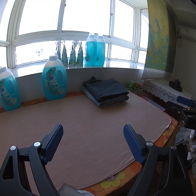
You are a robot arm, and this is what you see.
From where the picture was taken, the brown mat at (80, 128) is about 37.1 cm away.
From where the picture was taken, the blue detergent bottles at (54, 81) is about 51.4 cm away.
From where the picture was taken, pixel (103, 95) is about 51.0 cm away.
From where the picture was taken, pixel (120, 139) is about 33.3 cm away.
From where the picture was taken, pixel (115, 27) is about 135.4 cm away.
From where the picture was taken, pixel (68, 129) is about 35.6 cm away.
